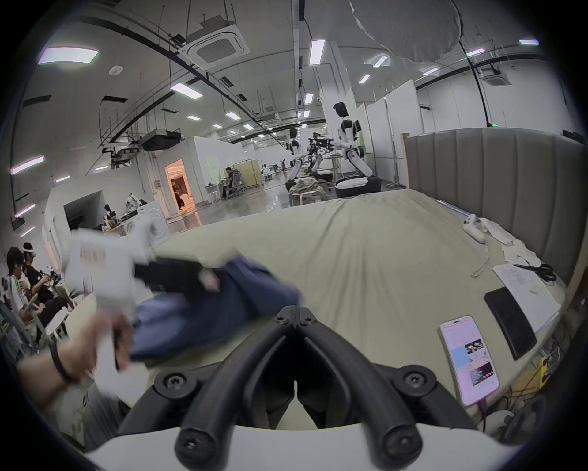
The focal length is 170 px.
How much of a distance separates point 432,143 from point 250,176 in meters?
7.598

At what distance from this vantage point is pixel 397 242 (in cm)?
45.5

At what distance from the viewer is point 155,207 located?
91.46 inches

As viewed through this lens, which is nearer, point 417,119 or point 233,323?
point 233,323

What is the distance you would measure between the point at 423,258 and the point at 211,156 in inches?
335.69

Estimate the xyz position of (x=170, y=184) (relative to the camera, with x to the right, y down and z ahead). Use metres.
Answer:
(-5.598, -2.339, 6.422)

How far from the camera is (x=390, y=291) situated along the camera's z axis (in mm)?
303

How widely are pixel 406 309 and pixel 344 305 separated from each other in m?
0.118

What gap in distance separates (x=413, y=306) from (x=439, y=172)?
0.755 m

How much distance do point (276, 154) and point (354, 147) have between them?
234.18 inches

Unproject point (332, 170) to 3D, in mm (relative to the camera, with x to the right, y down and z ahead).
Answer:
(1153, -1946, 4915)

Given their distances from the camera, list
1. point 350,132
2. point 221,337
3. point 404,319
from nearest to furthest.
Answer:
point 404,319, point 221,337, point 350,132

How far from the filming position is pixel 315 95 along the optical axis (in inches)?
226.78

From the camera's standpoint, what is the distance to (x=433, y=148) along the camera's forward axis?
61.1cm

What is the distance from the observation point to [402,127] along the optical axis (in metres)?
2.164

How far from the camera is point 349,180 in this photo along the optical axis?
2.399 metres

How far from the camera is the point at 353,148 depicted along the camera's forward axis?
84.41 inches

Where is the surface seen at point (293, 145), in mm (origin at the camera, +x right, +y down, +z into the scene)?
(-9, -1987, 3522)

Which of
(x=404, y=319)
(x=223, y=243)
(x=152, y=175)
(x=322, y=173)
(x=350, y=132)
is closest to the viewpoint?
(x=404, y=319)

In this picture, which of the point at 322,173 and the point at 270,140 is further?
the point at 270,140

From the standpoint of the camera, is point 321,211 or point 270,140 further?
point 270,140

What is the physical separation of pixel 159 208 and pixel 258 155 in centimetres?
597.4

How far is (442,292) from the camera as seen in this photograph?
25.0cm
